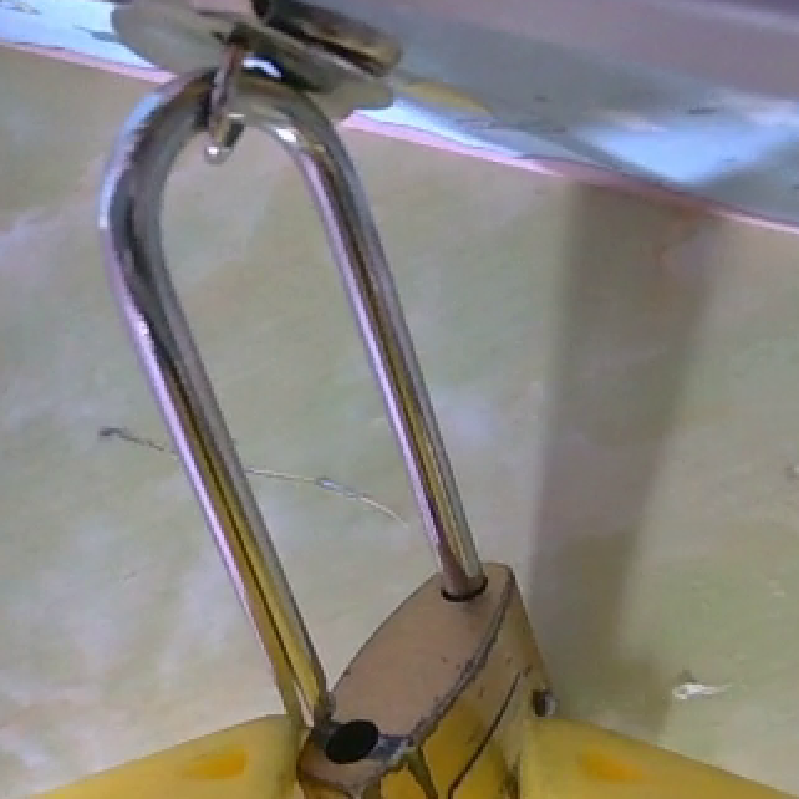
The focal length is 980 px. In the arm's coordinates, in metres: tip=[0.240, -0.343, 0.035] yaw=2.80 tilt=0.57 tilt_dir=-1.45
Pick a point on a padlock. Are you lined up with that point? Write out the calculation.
Padlock: pixel (421, 760)
Where the gripper would land: (414, 705)
Offset right in the picture ≈ 0.004 m
Offset up in the picture ≈ -0.001 m
Picture right, in the arm's axes = (cos(yaw), sin(yaw)) = (cos(2.80), sin(2.80)) = (-0.942, 0.335)
Picture up, in the arm's axes = (-sin(yaw), cos(yaw)) = (-0.335, -0.942)
Move = offset right × picture right + offset up × picture up = 0.004 × (-0.942, 0.335) + (-0.001) × (-0.335, -0.942) = (-0.003, 0.002) m
Goal = tip + move = (0.240, -0.343) + (-0.003, 0.002) = (0.237, -0.341) m
Length of the move = √((-0.003)² + 0.002²) = 0.004 m
Lined up (within 0.02 m)? 0.004 < 0.02, so yes
